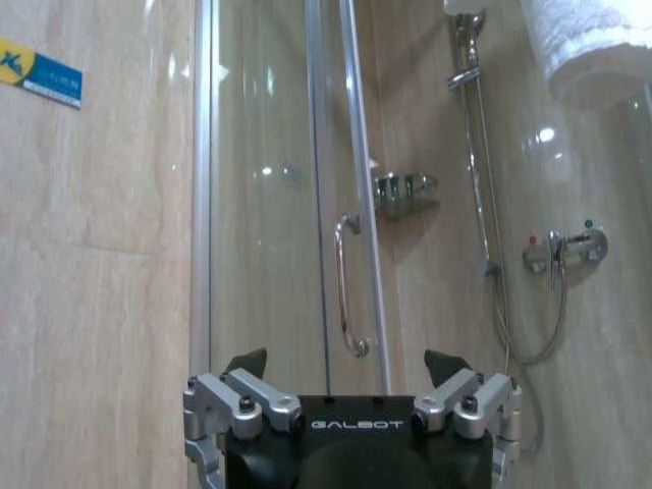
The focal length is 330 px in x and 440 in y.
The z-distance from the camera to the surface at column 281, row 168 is 62.9 centimetres.
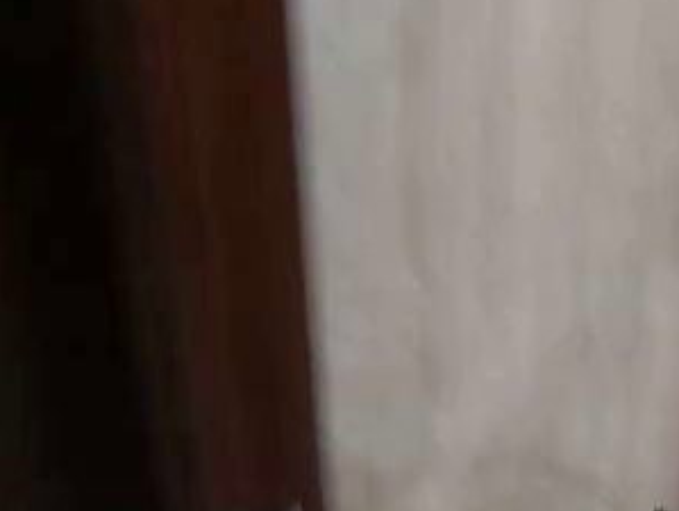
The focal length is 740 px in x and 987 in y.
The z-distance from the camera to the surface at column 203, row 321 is 34.4 centimetres.
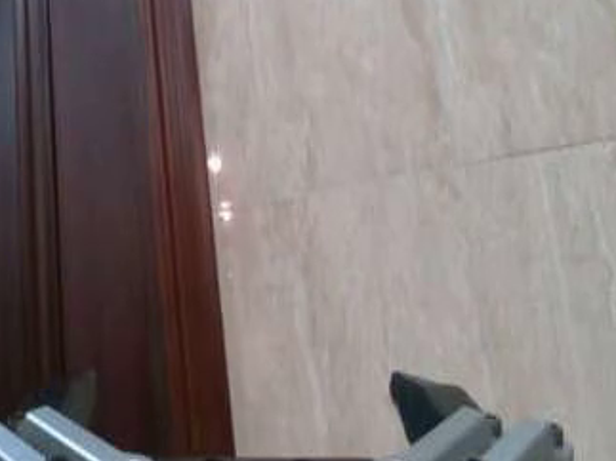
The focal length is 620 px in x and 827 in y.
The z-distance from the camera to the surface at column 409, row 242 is 64.4 centimetres.
